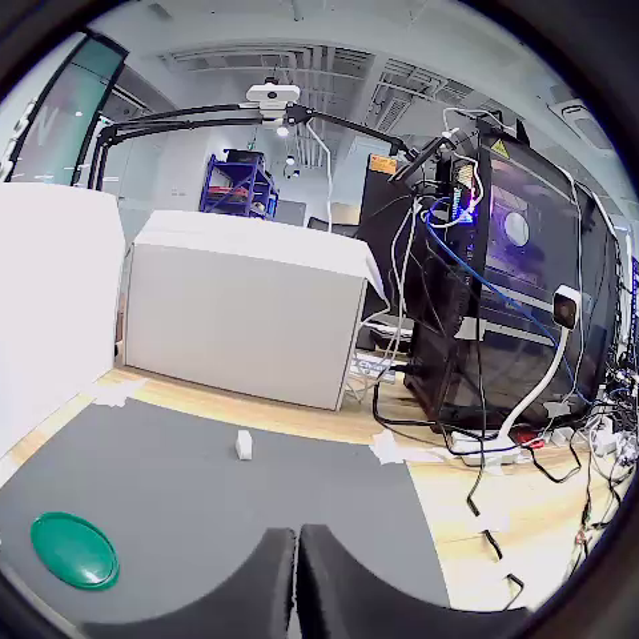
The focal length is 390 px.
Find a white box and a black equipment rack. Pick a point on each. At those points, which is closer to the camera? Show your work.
White box: pixel (242, 321), depth ≈ 51.2 cm
Black equipment rack: pixel (502, 306), depth ≈ 45.8 cm
Compare the depths: 45.8 < 51.2
Answer: black equipment rack
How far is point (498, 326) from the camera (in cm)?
46.4
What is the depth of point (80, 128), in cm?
204.5
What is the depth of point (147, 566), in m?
0.18
